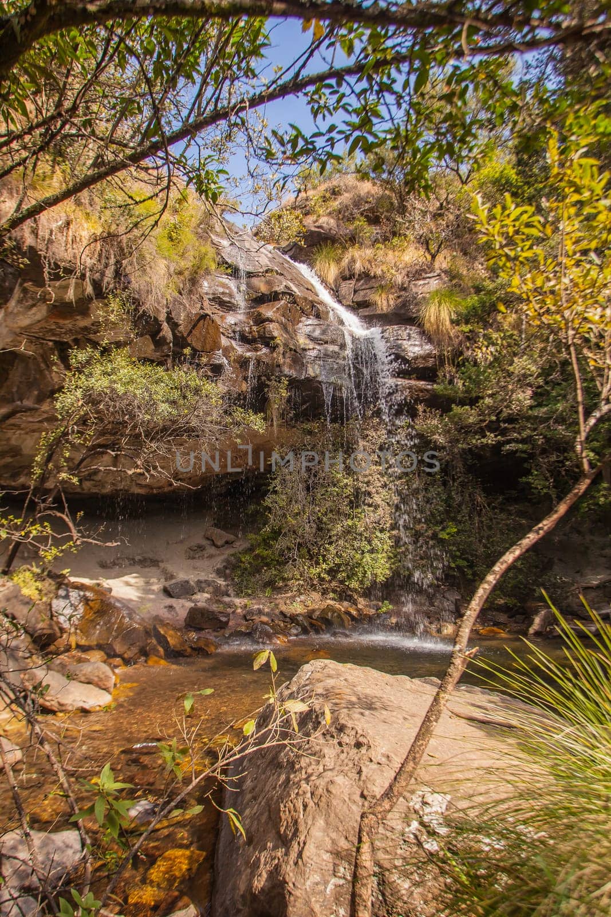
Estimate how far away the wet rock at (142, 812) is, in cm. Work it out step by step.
Endpoints: (127, 811), (157, 811)
Physical size: about 17.4 cm
Apparent size = 157 - 127 = 30 px
Focal length: about 430 px
Depth = focal length * physical size / apparent size = 430 * 17.4 / 30 = 249.4 cm
